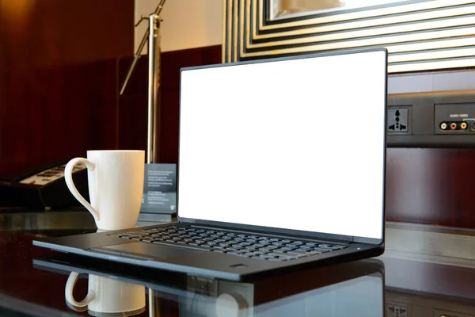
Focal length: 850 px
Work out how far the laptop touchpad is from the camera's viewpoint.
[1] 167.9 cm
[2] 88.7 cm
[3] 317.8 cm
2
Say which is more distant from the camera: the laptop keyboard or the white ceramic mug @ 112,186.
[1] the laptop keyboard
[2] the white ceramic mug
2
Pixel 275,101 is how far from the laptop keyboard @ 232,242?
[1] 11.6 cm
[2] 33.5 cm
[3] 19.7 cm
3
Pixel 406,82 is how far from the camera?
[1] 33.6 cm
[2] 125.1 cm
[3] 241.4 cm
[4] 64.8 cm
2
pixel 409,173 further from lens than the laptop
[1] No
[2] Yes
2
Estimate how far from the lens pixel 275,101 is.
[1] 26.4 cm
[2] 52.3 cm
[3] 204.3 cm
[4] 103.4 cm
4
